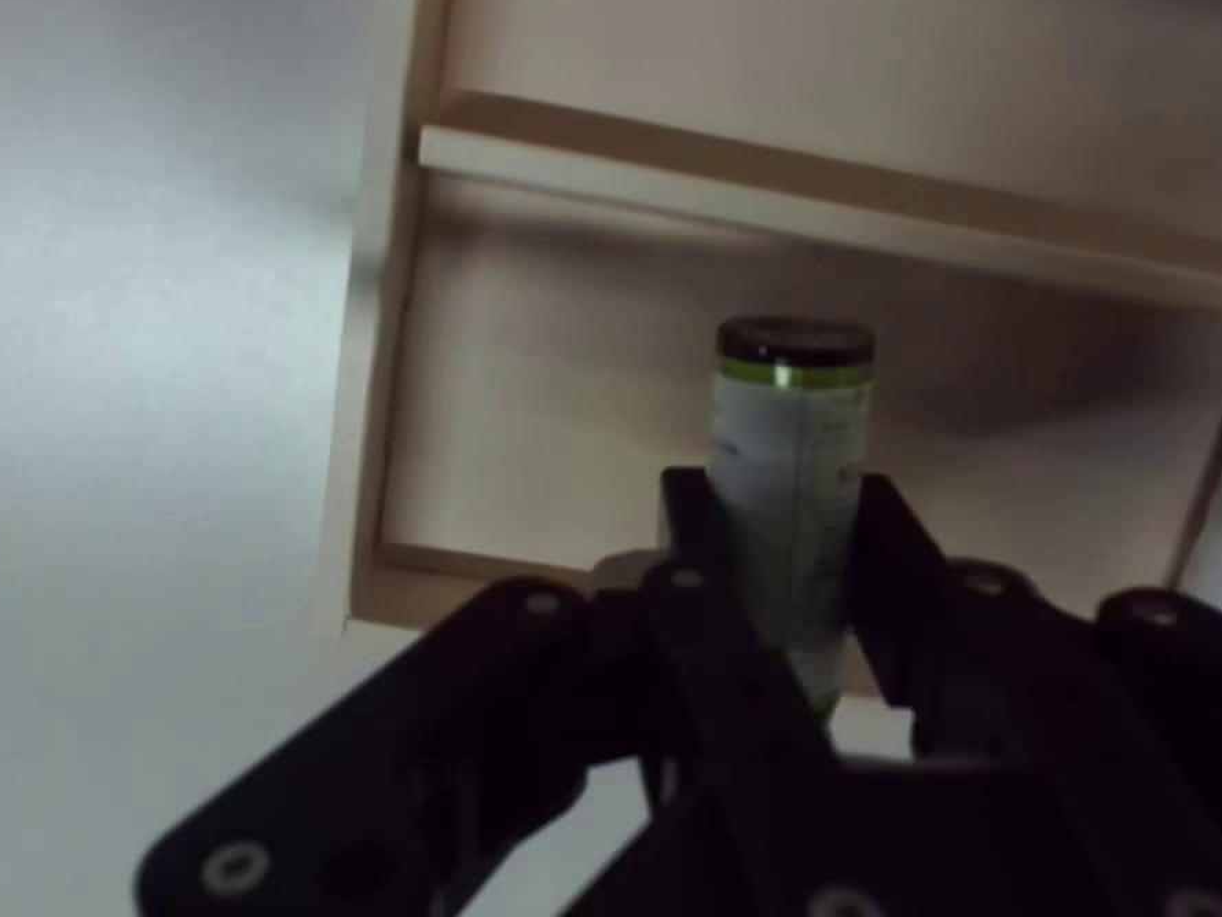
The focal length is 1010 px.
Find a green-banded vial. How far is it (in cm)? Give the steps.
Location: (792, 455)
Opposite edges: (727, 509), (854, 521)
Size in pixels = √((854 - 727)² + (521 - 509)²) = 128 px
Actual size ≈ 2.0 cm
Depth = focal length × actual size / size in pixels = 1010 × 2.0 / 128 = 15.8 cm
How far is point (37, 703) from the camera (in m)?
0.23
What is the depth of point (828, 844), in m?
0.07
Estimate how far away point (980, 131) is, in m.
0.19
